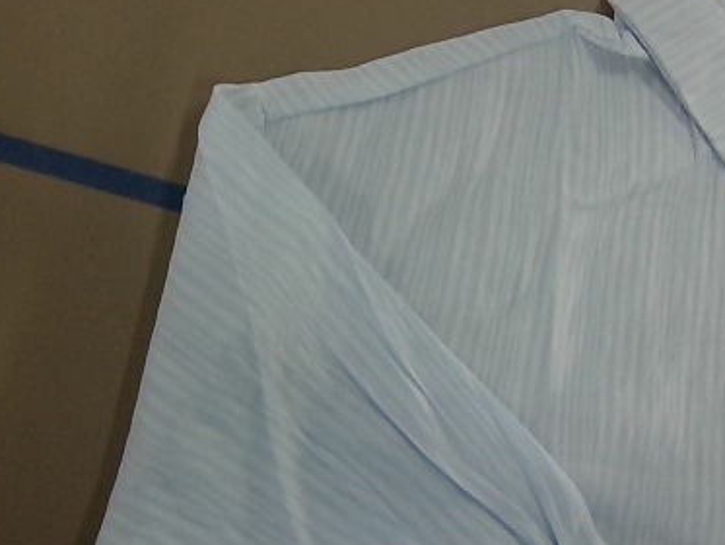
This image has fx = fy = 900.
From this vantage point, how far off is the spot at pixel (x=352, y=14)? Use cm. 35.5 cm
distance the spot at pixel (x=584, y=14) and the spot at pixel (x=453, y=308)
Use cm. 14.2 cm
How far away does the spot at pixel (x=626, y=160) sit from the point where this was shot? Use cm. 36.5 cm
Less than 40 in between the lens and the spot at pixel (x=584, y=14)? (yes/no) Yes
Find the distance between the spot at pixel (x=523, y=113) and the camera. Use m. 0.361 m
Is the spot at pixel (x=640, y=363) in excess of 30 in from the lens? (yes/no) No
